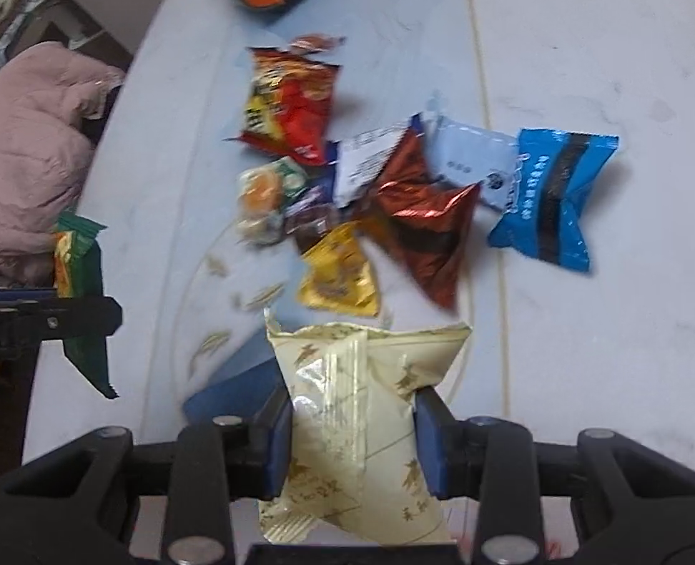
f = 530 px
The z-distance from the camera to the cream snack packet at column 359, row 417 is 14 cm.
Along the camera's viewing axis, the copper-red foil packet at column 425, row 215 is 31 cm out.
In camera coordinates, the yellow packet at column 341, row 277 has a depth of 35 cm.
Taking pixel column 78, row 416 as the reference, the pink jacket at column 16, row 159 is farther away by 45 cm.
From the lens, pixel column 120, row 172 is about 57 cm away.
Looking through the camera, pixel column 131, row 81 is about 65 cm away.
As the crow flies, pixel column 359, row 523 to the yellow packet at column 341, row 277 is 23 cm.
